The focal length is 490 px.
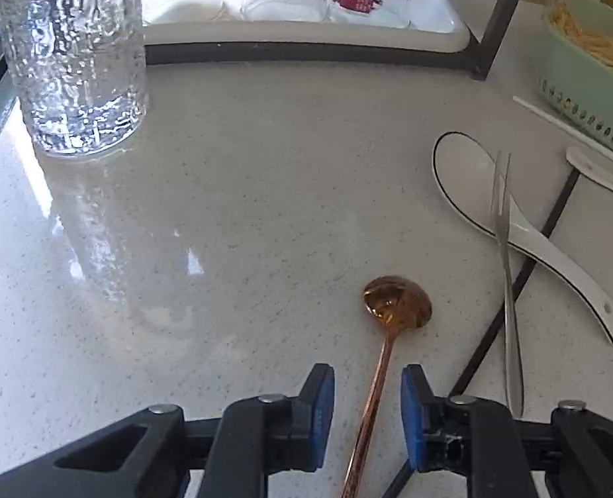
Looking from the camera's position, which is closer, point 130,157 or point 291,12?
point 130,157

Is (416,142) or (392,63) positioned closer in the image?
(416,142)

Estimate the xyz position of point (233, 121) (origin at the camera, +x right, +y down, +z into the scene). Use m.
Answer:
(-0.043, -0.073, 0.277)

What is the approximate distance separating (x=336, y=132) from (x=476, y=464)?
231 mm

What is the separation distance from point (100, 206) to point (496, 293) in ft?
0.66

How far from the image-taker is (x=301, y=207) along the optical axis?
245 millimetres

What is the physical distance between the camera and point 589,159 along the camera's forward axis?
0.956 ft

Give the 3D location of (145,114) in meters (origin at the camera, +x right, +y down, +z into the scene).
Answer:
(-0.096, -0.079, 0.275)

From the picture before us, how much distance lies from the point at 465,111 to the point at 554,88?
0.07m

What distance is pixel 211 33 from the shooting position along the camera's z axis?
0.982 feet

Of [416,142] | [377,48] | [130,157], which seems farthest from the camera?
[377,48]

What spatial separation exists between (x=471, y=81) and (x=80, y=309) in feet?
0.96

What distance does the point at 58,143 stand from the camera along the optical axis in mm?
243

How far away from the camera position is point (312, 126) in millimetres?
280

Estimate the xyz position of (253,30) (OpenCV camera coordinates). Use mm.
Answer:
(-38, -143, 303)

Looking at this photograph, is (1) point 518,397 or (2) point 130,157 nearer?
(1) point 518,397

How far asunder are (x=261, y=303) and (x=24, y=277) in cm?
11.5

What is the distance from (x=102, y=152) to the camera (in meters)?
0.26

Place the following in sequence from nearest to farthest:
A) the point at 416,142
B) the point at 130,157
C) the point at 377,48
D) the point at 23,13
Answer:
the point at 23,13
the point at 130,157
the point at 416,142
the point at 377,48

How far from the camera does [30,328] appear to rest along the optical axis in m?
0.19

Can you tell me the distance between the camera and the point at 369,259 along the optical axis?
0.23m

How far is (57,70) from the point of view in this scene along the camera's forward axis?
0.687 feet

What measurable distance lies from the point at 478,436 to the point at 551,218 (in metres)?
0.21
